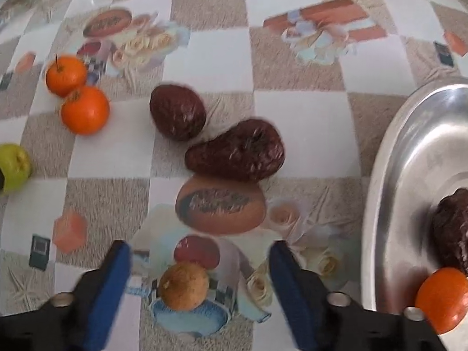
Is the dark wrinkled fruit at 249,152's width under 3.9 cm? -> Yes
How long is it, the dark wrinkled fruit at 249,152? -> Around 5 cm
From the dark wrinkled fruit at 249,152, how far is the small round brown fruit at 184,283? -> Around 7 cm
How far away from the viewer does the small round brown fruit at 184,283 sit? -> Around 13 cm
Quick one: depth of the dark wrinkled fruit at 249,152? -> Around 14 cm
